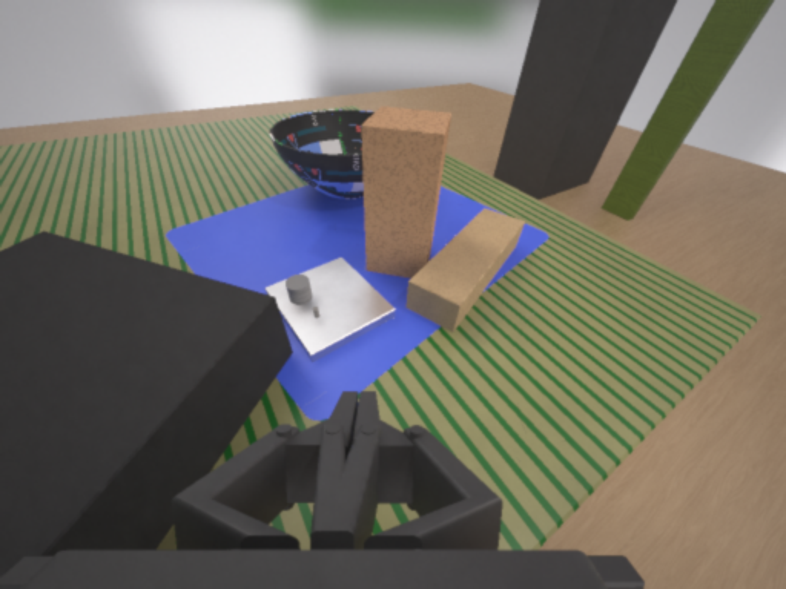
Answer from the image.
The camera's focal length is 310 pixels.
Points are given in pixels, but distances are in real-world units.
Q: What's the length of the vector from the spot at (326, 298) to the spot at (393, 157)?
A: 4.4 inches.
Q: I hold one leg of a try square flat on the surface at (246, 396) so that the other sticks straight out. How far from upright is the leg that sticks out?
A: 90°.
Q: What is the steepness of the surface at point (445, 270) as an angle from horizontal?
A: 0°.
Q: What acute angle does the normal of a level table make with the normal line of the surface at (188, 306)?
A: 0°.
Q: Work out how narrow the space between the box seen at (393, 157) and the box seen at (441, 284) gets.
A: 0.2 inches.
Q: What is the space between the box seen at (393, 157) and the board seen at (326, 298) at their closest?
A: 0.5 inches.
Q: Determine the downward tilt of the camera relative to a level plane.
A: 44°.
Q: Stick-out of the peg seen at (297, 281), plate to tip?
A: 0.6 inches.
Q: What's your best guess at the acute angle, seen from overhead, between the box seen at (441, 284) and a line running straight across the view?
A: 55°.
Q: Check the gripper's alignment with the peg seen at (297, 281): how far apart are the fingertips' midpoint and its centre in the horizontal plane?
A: 4.9 inches.
